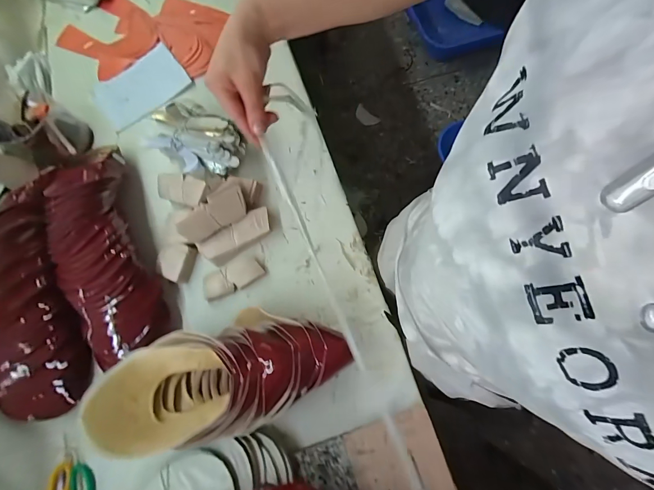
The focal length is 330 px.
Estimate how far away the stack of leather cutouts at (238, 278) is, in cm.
66.5
